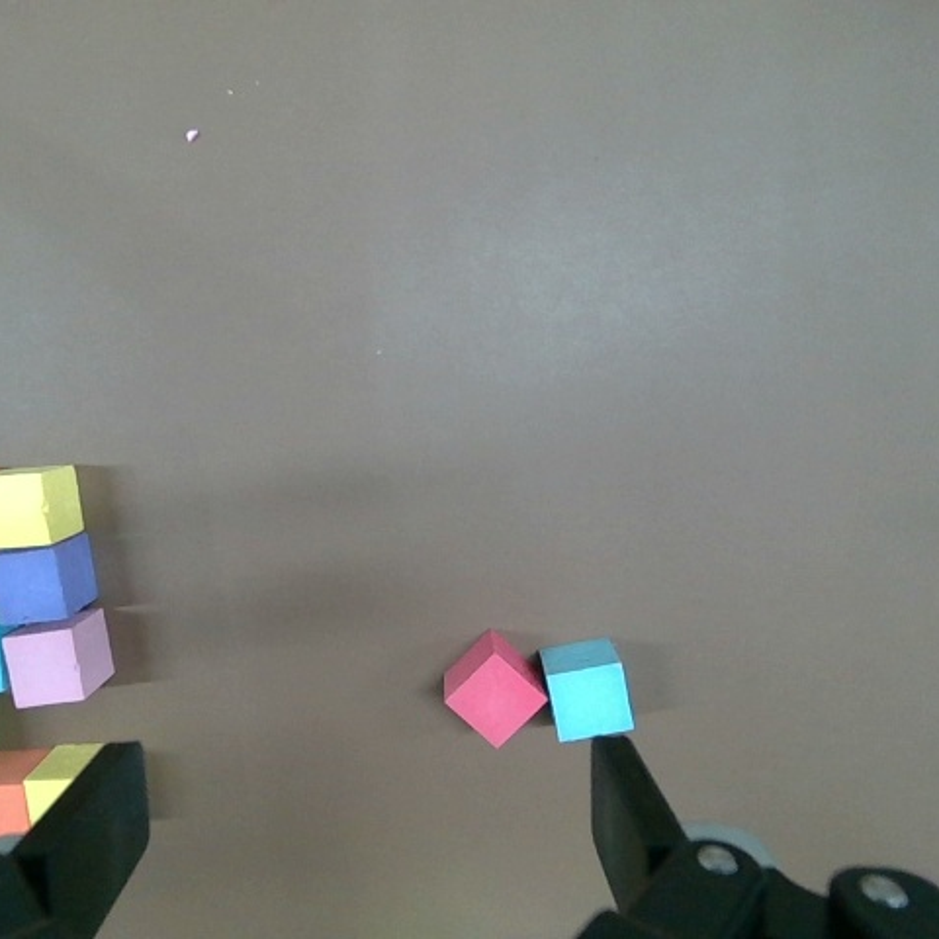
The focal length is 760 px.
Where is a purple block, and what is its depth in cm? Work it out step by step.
Pixel: (57, 660)
Endpoints: (52, 623), (68, 702)
Apparent size = sqrt((68 - 52)**2 + (702 - 623)**2) = 81 px
Actual size ~ 6.7 cm
Depth = focal length * actual size / apparent size = 760 * 6.7 / 81 = 62.9 cm
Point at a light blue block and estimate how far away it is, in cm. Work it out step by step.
Pixel: (587, 689)
Endpoints: (549, 696), (626, 682)
Apparent size = sqrt((626 - 549)**2 + (696 - 682)**2) = 78 px
Actual size ~ 6.2 cm
Depth = focal length * actual size / apparent size = 760 * 6.2 / 78 = 60.4 cm
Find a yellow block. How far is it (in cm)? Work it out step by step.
Pixel: (18, 507)
Endpoints: (18, 467), (30, 547)
Apparent size = sqrt((30 - 18)**2 + (547 - 467)**2) = 81 px
Actual size ~ 6.3 cm
Depth = focal length * actual size / apparent size = 760 * 6.3 / 81 = 59.1 cm
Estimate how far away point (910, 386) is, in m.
0.615
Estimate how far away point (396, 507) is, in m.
0.644
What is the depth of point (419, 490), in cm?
64.2
